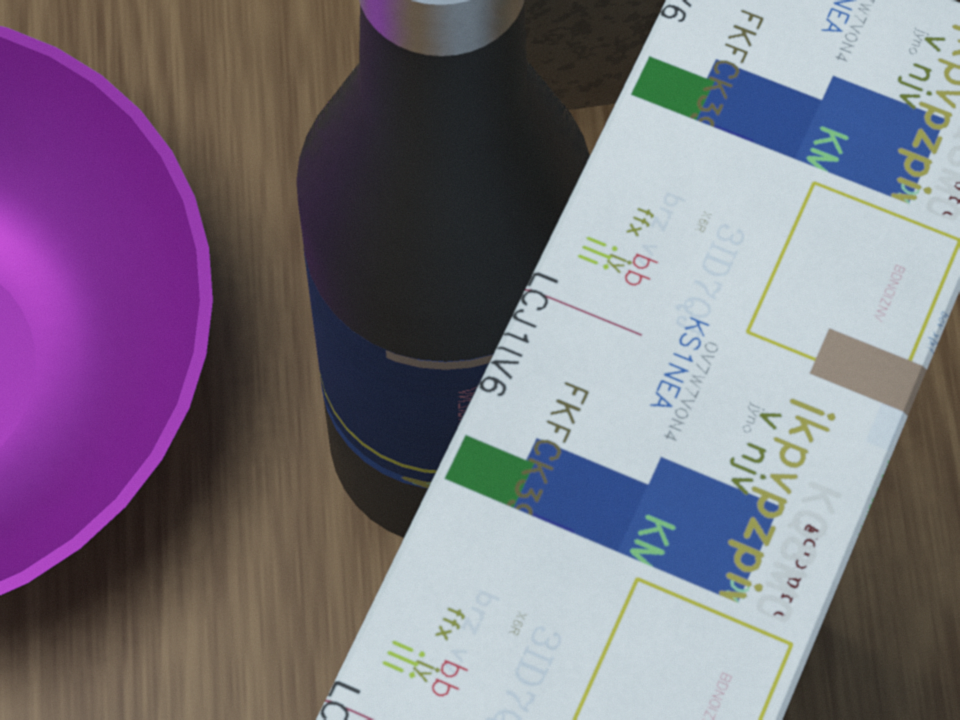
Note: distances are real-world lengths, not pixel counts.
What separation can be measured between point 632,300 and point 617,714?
59mm

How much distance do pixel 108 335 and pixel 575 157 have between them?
18.0cm

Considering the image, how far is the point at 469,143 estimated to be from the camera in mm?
479

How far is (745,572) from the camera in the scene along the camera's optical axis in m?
0.345

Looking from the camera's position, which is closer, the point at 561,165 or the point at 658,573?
the point at 658,573

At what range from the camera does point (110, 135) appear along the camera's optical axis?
64.8 centimetres

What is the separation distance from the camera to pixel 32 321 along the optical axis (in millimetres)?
659

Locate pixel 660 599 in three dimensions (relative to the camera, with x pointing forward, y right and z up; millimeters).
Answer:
(343, 24, -32)

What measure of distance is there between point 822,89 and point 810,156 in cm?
1.1

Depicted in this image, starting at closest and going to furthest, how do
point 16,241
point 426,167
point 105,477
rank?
1. point 426,167
2. point 105,477
3. point 16,241

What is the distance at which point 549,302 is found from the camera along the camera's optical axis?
360 mm

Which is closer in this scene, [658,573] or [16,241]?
[658,573]

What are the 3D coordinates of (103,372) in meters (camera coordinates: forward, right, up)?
(0.648, -0.094, -0.003)

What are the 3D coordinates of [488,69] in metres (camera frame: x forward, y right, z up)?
(0.460, 0.002, 0.051)

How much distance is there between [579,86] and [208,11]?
10.4 centimetres

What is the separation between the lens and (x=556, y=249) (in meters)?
0.364

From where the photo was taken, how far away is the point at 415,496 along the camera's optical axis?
61.1 cm

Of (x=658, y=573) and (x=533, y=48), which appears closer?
(x=658, y=573)

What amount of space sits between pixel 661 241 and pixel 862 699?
0.287 meters

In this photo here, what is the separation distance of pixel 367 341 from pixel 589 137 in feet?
0.548

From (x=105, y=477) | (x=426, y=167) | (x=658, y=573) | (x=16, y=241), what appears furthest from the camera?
(x=16, y=241)

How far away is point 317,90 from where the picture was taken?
0.691 metres

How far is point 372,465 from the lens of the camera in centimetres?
60.5
